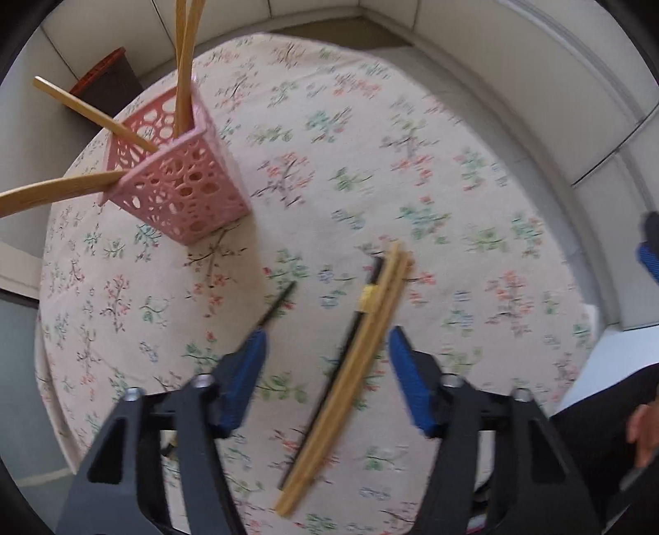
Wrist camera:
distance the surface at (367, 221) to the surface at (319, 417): 15.0 centimeters.
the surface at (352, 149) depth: 20.9 centimeters.
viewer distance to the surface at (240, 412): 7.1 centimeters.
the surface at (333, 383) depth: 16.2 centimeters.
